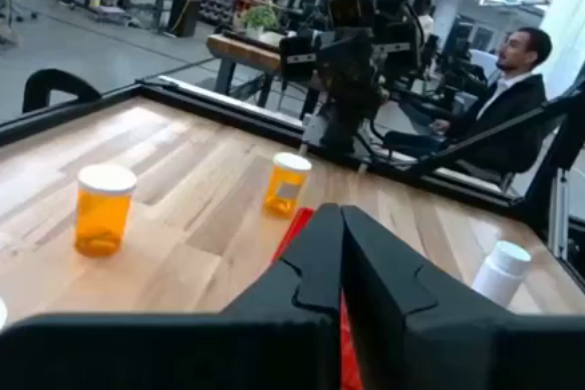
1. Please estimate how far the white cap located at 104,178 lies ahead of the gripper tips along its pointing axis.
22.4 cm forward.
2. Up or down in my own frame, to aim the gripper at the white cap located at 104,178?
Down.
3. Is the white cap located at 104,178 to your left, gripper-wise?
Yes.
